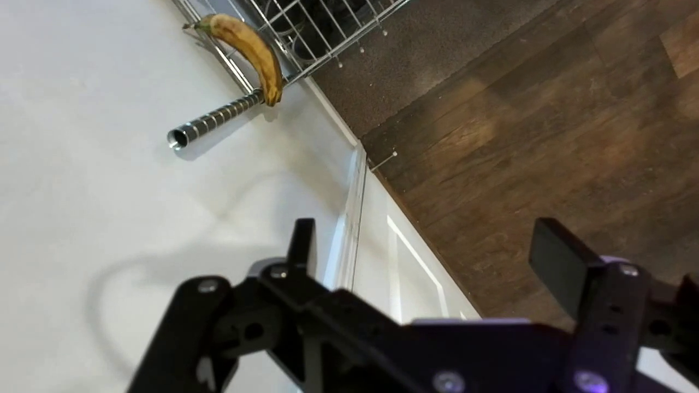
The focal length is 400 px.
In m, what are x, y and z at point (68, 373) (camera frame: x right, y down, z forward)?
(-0.171, 0.106, 0.242)

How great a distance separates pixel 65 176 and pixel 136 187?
63 millimetres

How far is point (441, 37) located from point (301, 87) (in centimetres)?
45.1

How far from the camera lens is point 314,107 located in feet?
3.73

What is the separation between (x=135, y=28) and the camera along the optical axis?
0.54 m

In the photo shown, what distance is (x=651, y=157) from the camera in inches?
51.69

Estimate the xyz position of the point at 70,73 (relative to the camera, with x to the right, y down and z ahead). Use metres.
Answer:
(-0.274, -0.121, 0.390)

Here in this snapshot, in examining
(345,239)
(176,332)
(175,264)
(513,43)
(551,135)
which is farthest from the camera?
(551,135)

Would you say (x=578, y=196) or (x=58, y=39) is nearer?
(x=58, y=39)

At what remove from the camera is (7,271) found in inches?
9.69

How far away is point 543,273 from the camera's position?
152mm

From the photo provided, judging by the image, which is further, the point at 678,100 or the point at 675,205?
the point at 675,205

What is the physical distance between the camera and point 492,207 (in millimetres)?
1428

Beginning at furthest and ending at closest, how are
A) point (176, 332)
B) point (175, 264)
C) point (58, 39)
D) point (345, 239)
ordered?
point (345, 239) → point (58, 39) → point (175, 264) → point (176, 332)

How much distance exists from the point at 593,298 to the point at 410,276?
0.95 metres

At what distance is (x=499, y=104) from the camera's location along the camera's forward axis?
128.3 cm

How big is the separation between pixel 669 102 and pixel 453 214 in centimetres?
74.2

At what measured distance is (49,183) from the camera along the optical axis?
0.996ft

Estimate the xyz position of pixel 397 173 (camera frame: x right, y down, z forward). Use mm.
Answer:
(158, -84, 1402)

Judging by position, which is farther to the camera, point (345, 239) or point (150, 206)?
point (345, 239)

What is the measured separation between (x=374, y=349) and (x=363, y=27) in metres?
0.96

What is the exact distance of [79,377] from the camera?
0.806 feet

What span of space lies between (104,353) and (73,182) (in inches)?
5.64
